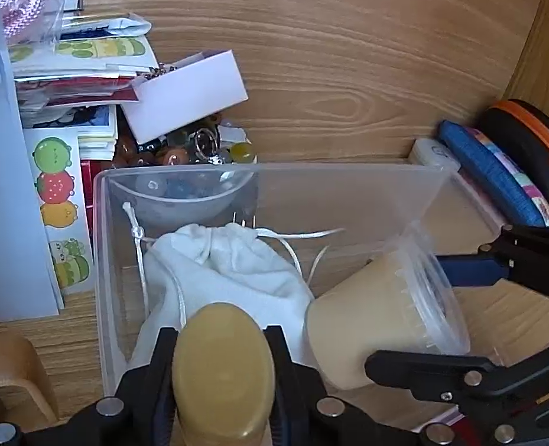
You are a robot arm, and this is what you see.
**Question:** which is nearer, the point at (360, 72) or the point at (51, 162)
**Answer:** the point at (51, 162)

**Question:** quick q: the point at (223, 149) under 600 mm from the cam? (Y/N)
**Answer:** Y

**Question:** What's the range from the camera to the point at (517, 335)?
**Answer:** 265 mm

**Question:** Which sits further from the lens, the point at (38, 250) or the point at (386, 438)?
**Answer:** the point at (38, 250)

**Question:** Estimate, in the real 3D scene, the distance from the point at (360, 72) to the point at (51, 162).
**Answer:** 289 mm

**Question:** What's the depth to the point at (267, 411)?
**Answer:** 76 mm

